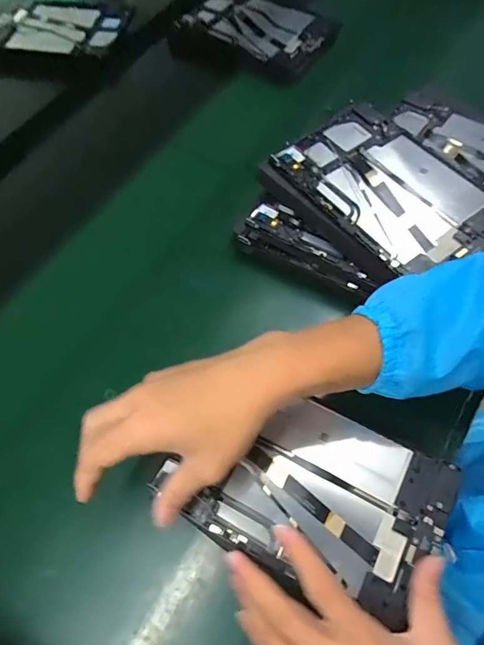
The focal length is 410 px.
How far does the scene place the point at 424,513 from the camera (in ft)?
1.112

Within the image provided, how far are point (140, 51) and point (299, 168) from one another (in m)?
0.456

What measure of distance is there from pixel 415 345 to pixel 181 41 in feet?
2.216

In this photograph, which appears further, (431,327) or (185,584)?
(185,584)

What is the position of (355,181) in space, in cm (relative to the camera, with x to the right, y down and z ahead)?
(12.3, -15.2, 45.5)

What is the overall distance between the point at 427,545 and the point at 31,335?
1.573 ft

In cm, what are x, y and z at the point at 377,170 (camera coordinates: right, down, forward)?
(14.8, -16.5, 45.9)

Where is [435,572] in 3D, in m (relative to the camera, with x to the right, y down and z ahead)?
(0.146, 0.190, 0.298)

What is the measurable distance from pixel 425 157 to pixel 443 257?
0.466ft

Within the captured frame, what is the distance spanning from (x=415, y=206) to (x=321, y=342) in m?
0.232

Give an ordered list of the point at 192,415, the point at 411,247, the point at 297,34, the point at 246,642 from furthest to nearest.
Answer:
the point at 297,34, the point at 411,247, the point at 246,642, the point at 192,415

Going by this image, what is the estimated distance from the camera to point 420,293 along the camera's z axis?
0.310 m

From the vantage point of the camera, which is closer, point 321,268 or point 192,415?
point 192,415

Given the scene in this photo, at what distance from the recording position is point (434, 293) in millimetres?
309

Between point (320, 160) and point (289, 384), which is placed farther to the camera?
point (320, 160)

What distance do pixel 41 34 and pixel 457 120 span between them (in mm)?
691

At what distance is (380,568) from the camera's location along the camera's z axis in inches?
12.81

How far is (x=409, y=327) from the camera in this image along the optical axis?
0.294m

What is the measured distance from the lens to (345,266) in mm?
441

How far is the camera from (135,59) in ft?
2.409

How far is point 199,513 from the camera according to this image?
0.349m

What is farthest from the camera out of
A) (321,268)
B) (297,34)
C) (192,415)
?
(297,34)

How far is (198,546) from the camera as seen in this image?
0.356m
